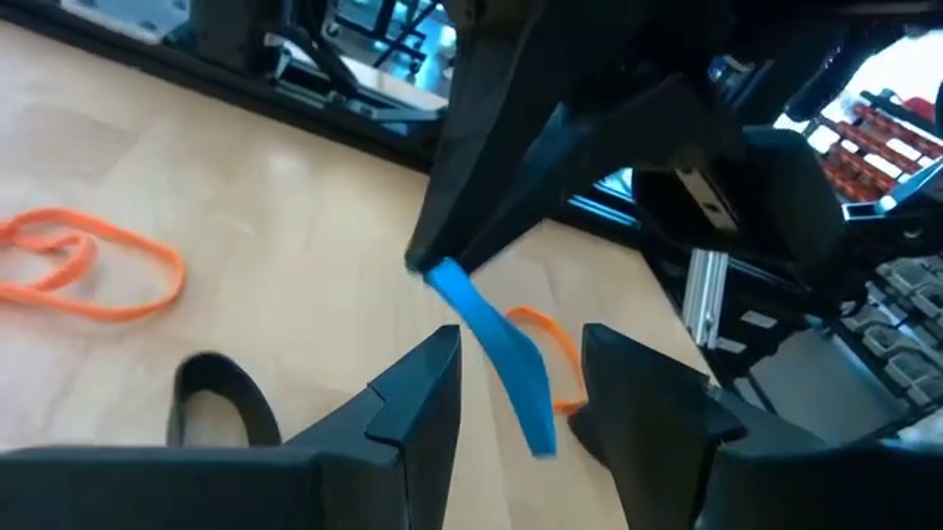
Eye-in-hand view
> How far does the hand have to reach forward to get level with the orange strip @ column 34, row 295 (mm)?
Around 51 mm forward.
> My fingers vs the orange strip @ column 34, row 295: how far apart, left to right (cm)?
Just about 16 cm to the left.
